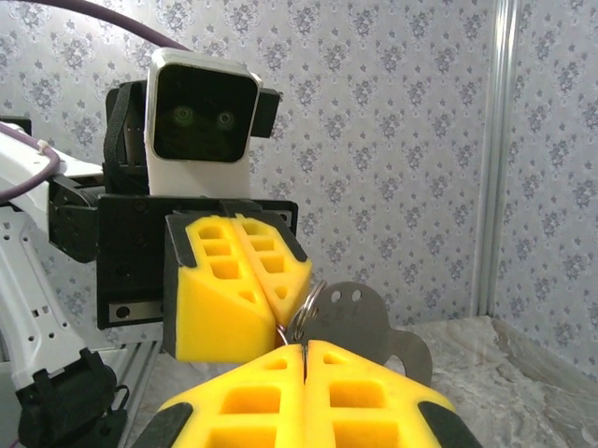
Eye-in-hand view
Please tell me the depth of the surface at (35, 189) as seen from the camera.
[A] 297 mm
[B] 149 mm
A
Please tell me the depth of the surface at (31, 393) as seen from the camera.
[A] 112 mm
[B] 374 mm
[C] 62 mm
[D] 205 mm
B
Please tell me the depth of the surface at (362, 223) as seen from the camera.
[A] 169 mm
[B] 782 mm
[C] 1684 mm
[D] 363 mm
B
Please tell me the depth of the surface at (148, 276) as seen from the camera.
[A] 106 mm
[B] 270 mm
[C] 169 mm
C
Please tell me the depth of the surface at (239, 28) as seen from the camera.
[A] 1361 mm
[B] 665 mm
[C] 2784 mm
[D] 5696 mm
B
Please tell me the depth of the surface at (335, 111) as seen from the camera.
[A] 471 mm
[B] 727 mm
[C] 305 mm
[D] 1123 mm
B
